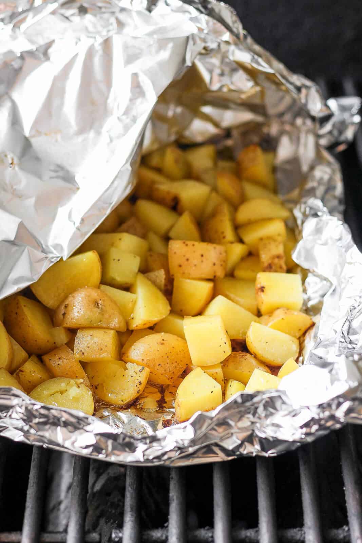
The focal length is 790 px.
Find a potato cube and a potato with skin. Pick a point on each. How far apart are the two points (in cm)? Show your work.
Potato cube: pixel (196, 259), depth ~ 40.4 cm
Potato with skin: pixel (89, 311), depth ~ 37.2 cm
Gap across the image ~ 5.7 cm
Depth gap = 40.4 - 37.2 = 3.2 cm
Total distance = sqrt(gap across the image**2 + depth gap**2) = sqrt(5.7**2 + 3.2**2) = 6.5 cm
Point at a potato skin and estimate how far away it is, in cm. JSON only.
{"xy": [160, 356], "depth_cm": 37.0}
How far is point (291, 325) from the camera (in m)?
0.388
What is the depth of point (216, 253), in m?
0.409
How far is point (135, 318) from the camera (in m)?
0.385
